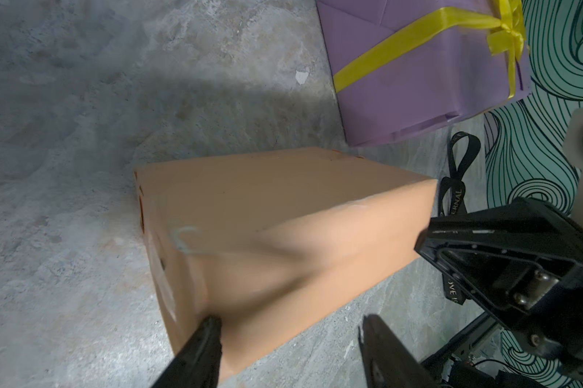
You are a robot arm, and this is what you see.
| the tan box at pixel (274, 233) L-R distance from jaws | Left by 0.7 cm. |
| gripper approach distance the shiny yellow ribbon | 23.3 cm. |
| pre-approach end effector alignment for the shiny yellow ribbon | Right by 22.7 cm, then up by 10.8 cm. |
